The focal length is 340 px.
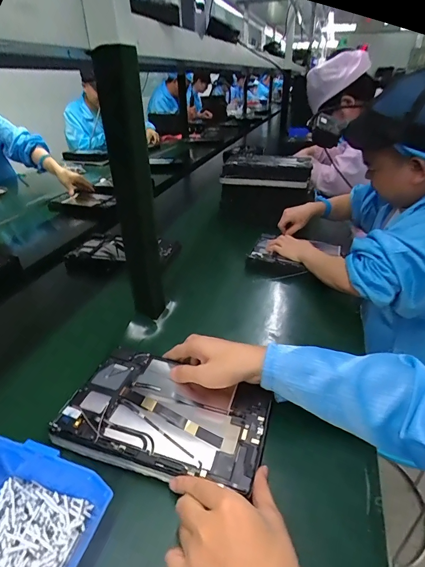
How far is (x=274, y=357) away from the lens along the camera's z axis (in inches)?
16.35

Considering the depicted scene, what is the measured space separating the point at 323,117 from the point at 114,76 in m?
0.41

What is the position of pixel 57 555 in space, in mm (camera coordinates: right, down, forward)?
(-139, 244, 304)

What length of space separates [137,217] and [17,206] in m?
1.14

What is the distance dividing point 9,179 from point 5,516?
4.899 ft

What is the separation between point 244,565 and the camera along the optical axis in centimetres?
26.5

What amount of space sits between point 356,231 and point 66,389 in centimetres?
83.4

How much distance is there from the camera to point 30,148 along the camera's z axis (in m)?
1.31

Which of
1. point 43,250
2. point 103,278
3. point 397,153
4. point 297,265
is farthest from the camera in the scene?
point 43,250

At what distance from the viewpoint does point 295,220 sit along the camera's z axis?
0.83 metres

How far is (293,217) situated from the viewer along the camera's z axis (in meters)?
0.83

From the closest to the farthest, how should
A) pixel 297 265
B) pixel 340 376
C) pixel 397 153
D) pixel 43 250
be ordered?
pixel 340 376 → pixel 397 153 → pixel 297 265 → pixel 43 250

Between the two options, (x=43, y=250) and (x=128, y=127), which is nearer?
(x=128, y=127)

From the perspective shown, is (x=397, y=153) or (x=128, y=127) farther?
(x=397, y=153)

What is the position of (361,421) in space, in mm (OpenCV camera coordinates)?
(175, 162, 399)

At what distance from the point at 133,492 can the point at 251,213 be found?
78.0cm

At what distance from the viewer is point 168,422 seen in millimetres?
410

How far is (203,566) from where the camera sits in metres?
0.27

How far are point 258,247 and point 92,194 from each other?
2.438 feet

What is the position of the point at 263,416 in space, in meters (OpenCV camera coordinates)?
(0.062, 0.161, 0.410)

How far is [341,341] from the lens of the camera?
698 mm

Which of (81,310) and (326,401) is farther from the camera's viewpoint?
(81,310)

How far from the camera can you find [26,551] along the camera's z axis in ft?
1.01
